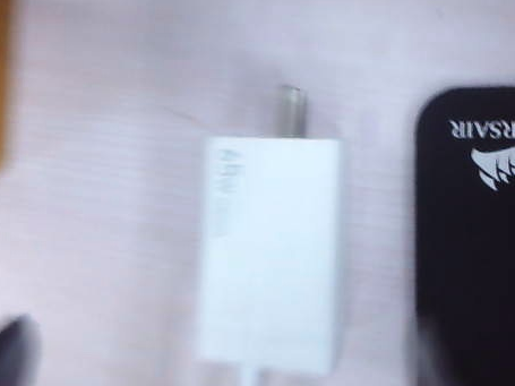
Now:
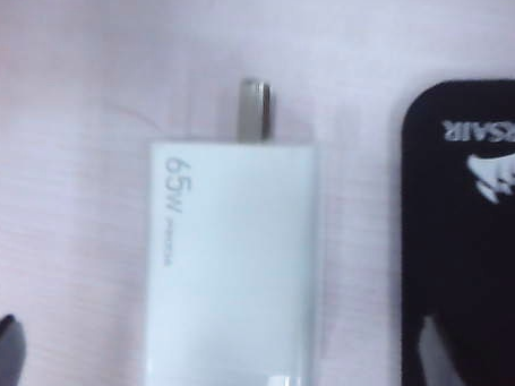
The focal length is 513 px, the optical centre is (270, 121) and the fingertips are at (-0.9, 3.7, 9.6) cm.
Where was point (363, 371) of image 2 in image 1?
[382, 338]
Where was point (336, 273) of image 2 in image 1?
[360, 254]
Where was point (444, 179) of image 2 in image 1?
[451, 171]
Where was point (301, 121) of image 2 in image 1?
[329, 122]
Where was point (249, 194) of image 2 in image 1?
[288, 178]
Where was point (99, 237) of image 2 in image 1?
[157, 222]
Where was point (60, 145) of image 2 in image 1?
[124, 144]
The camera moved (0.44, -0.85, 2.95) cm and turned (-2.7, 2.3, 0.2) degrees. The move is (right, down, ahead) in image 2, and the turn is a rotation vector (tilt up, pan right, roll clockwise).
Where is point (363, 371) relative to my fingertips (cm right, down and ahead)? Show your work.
In image 1: (382, 338)
Lens distortion: small
With the camera's turn undone = (382, 338) rotated by (2.7, -2.3, -0.2) degrees = (359, 308)
Parallax in y = 308 − 371 = -63 px
Pixels from centre = 308 − 121 = 187 px
Depth = (focal length × move down − pixels from centre × move ahead) / parallax = (513 × (-0.85) − 187 × 2.95) / (-63) = (-436.05 − 551.65) / (-63) = -987.7 / (-63) = 15.7 cm
Right of the camera = (x − centre x) × depth / focal length = (363 − 270) × 15.7 / 513 = 2.8 cm
Down from the camera = (y − centre y) × depth / focal length = (371 − 121) × 15.7 / 513 = 7.7 cm
From the fingertips = (right, down, depth) − fingertips = (2.8, 7.7, 15.7) − (-0.9, 3.7, 9.6) = (3.7, 4.0, 6.1) cm
Between the fingers? no
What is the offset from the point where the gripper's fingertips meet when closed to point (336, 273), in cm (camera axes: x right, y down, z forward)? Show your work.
In image 1: (360, 254)
Lens distortion: small
With the camera's turn undone = (360, 254) rotated by (2.7, -2.3, -0.2) degrees = (338, 227)
Parallax in y = 227 − 273 = -46 px
Pixels from centre = 227 − 121 = 106 px
Depth = (focal length × move down − pixels from centre × move ahead) / parallax = (513 × (-0.85) − 106 × 2.95) / (-46) = (-436.05 − 312.7) / (-46) = -748.75 / (-46) = 16.3 cm
Right of the camera = (x − centre x) × depth / focal length = (336 − 270) × 16.3 / 513 = 2.1 cm
Down from the camera = (y − centre y) × depth / focal length = (273 − 121) × 16.3 / 513 = 4.8 cm
From the fingertips = (right, down, depth) − fingertips = (2.1, 4.8, 16.3) − (-0.9, 3.7, 9.6) = (3.0, 1.1, 6.7) cm
Between the fingers? no
